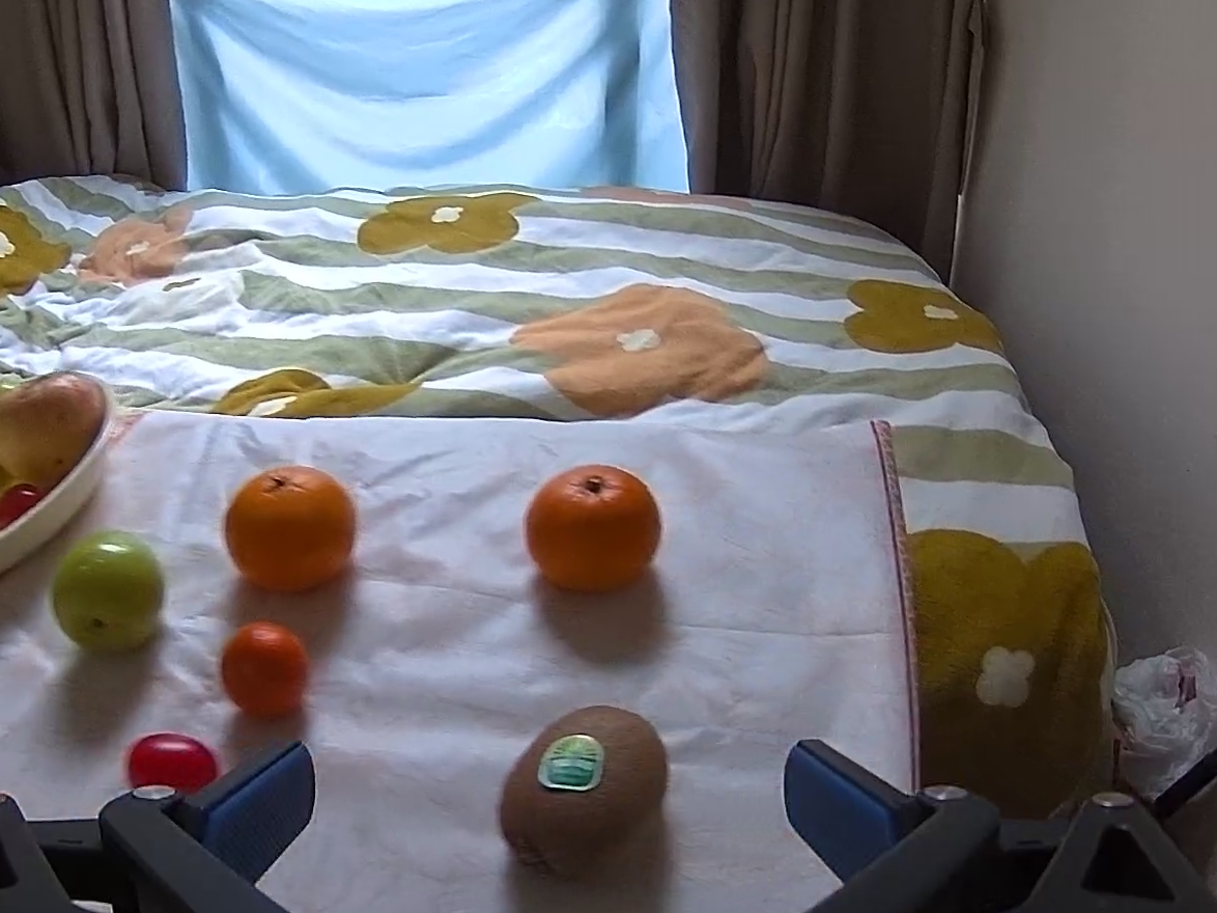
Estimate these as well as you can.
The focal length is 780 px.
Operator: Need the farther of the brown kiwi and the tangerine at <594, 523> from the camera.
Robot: the tangerine
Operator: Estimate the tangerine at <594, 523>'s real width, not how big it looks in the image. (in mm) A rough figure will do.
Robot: 56 mm
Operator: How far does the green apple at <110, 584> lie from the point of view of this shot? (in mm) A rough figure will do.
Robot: 286 mm
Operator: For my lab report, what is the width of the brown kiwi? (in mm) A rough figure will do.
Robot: 60 mm
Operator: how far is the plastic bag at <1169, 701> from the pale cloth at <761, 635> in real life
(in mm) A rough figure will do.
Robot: 576 mm
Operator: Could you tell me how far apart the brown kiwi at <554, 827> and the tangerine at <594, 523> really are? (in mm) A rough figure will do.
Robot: 130 mm
